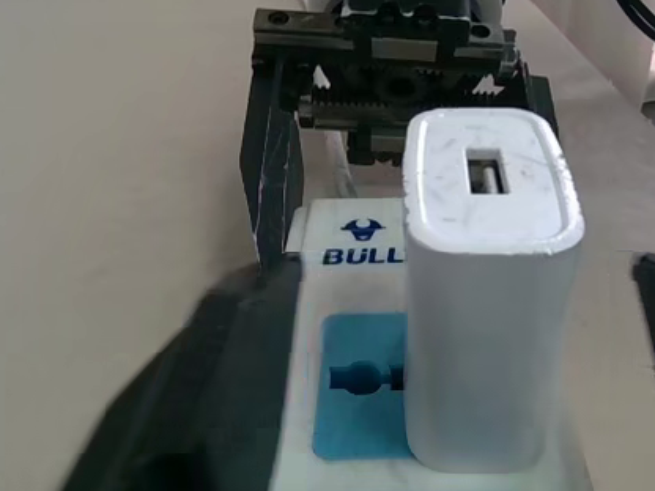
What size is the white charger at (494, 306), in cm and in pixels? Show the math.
Actual size ≈ 6.2 cm
Edge pixels: (493, 109), (496, 472)
Apparent size = √((496 − 493)² + (472 − 109)²) = 363 px
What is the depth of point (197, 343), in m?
0.073
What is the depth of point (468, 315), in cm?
8.3
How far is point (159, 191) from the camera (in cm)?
23.6
